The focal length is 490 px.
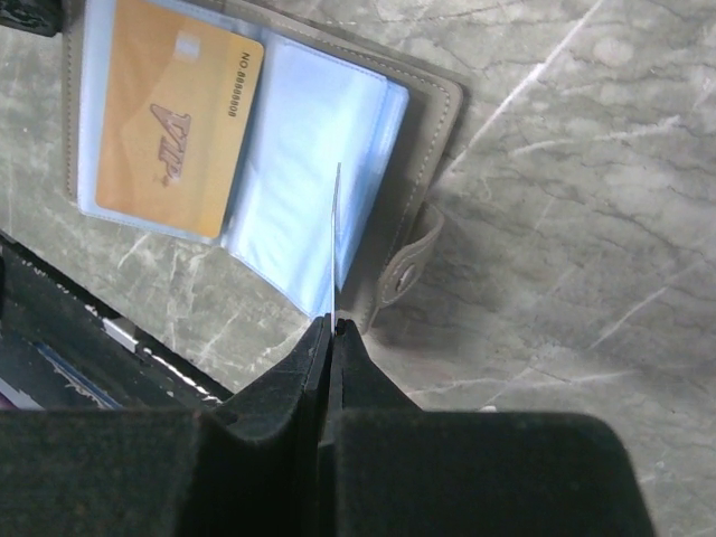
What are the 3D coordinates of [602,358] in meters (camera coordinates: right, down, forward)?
(0.083, 0.031, 0.166)

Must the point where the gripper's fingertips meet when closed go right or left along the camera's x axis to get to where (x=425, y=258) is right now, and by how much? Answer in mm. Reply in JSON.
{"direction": "right", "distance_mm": 33}

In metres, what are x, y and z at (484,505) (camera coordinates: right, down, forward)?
(0.008, 0.014, 0.029)

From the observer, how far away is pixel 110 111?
0.186m

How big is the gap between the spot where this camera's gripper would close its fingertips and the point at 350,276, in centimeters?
5.2

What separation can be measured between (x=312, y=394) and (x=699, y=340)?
131 mm

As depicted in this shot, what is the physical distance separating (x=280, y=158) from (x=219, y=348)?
117mm

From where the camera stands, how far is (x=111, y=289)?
0.286 metres

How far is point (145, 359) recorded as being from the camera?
289 millimetres

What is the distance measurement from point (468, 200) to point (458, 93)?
36 mm

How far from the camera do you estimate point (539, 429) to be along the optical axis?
0.106 ft

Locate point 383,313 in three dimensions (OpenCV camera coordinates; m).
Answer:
(0.010, 0.019, 0.202)

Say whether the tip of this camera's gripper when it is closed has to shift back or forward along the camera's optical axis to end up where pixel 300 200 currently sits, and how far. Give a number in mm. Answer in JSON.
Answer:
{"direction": "forward", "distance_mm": 37}

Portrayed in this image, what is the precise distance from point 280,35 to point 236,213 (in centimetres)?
7.4

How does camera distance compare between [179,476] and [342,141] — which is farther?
[342,141]

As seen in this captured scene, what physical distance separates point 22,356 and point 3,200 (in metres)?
0.118

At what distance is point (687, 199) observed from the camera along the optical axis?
0.141 meters

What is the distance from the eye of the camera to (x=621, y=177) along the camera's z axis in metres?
0.147

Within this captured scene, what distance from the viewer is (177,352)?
0.901 ft

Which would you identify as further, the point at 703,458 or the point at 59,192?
the point at 59,192

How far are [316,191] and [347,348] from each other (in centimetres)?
8.4

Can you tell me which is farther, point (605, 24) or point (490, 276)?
point (490, 276)

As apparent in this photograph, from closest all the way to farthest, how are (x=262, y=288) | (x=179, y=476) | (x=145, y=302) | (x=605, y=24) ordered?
(x=179, y=476)
(x=605, y=24)
(x=262, y=288)
(x=145, y=302)

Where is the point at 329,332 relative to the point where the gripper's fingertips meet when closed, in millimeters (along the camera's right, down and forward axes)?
(0, -1, -24)

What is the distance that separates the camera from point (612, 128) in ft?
0.473

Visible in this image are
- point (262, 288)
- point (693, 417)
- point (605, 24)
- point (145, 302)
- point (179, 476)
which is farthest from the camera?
point (145, 302)

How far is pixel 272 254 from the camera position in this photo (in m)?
0.201
